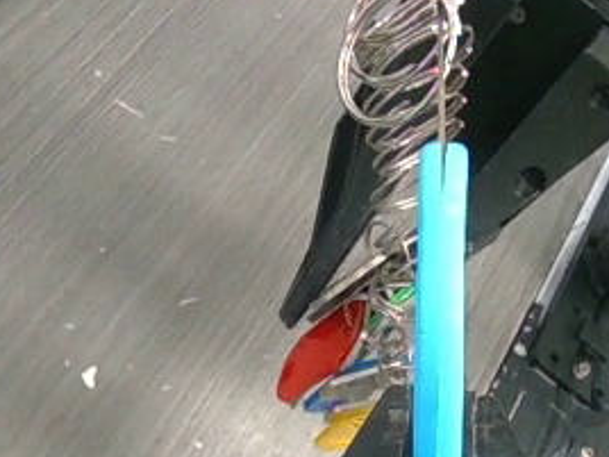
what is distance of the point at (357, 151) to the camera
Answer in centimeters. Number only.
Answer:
25.5
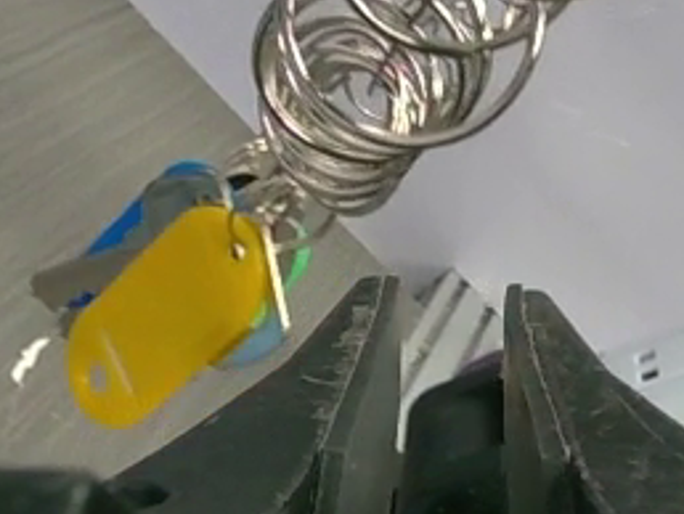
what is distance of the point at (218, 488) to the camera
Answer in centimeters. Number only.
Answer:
7.8
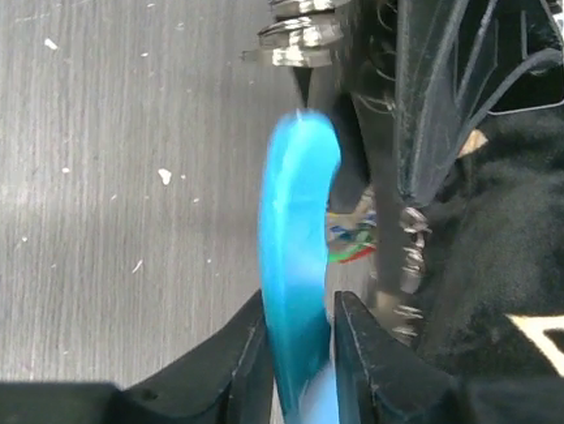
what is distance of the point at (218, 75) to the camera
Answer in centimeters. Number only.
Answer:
38.3
